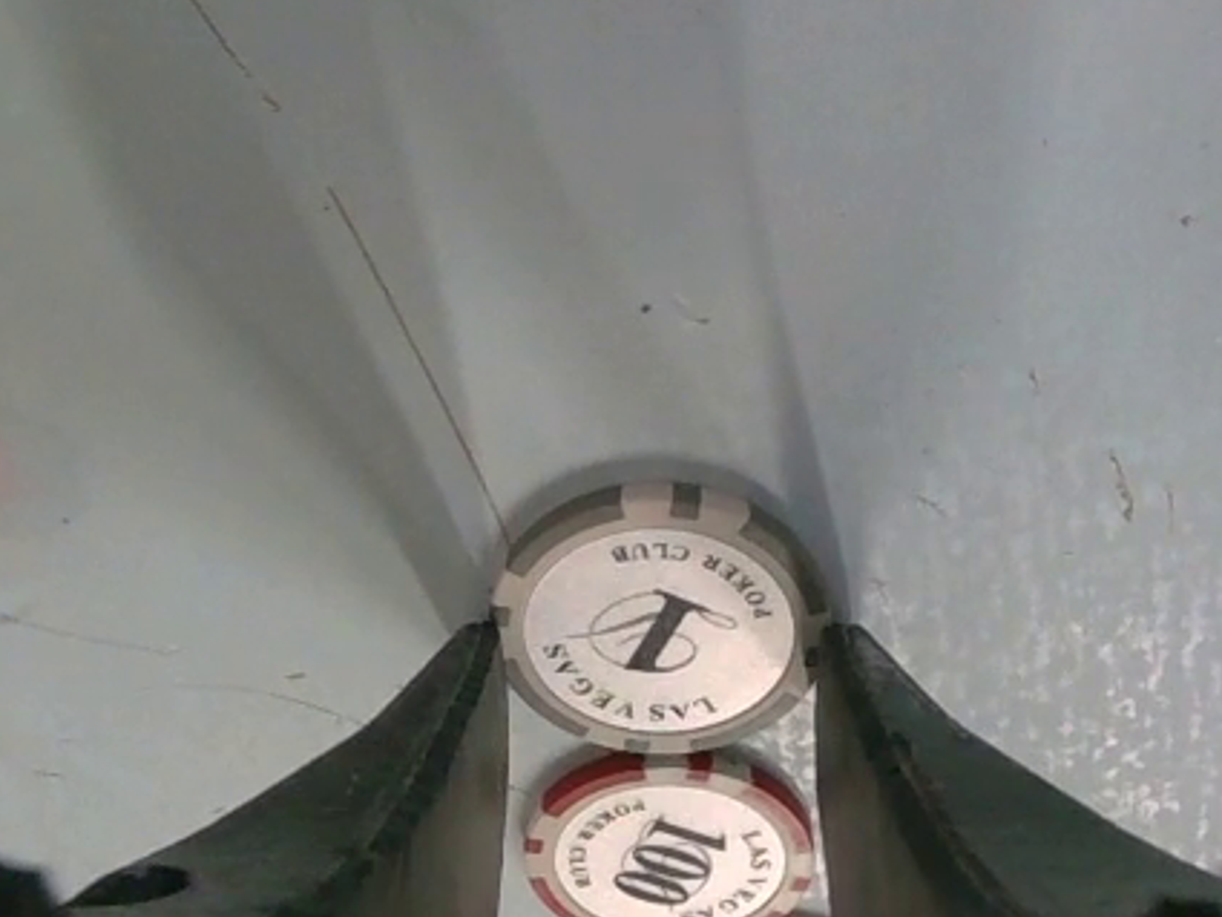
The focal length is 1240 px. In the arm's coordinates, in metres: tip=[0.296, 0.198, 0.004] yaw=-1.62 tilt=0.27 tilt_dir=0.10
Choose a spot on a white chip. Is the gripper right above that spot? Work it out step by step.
White chip: pixel (662, 616)
Going straight down, the gripper lands at: (662, 653)
Offset right in the picture ≈ 0.001 m
Offset up in the picture ≈ 0.009 m
Picture right, in the arm's axes = (cos(yaw), sin(yaw)) = (cos(-1.62), sin(-1.62)) = (-0.049, -0.999)
Picture up, in the arm's axes = (-sin(yaw), cos(yaw)) = (0.999, -0.049)
Move = offset right · picture right + offset up · picture up = 0.001 · (-0.049, -0.999) + 0.009 · (0.999, -0.049) = (0.009, -0.001) m
Goal = tip + move = (0.296, 0.198) + (0.009, -0.001) = (0.305, 0.197) m
Length of the move = √(0.009² + (-0.001)²) = 0.009 m
Lined up (within 0.02 m)? 0.009 < 0.02, so yes
